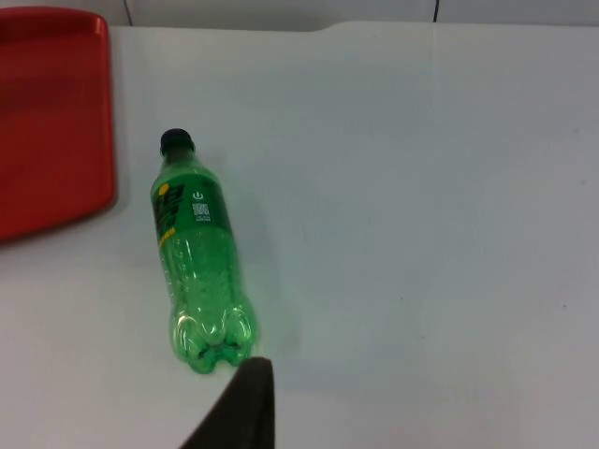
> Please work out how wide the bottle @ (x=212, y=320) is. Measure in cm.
I'd estimate 5.7 cm.
